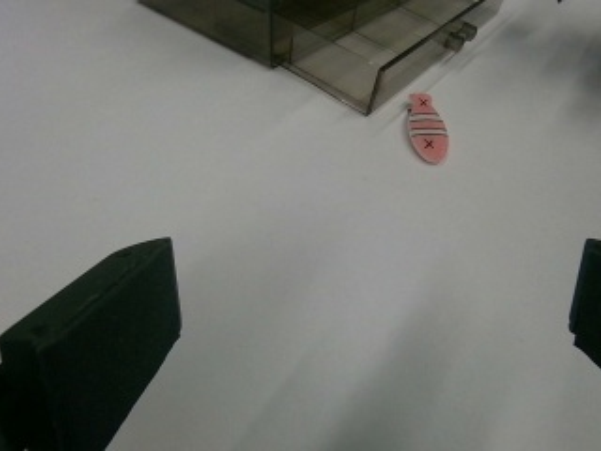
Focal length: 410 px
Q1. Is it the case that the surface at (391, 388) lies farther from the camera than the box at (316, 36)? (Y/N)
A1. N

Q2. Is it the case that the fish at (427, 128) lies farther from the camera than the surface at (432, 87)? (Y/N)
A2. N

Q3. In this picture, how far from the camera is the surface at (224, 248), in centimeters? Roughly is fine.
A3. 18 centimeters

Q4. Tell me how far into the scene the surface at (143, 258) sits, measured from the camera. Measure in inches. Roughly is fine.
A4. 3 inches

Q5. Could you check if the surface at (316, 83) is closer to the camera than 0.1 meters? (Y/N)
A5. N

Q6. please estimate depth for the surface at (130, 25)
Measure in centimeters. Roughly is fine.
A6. 29 centimeters

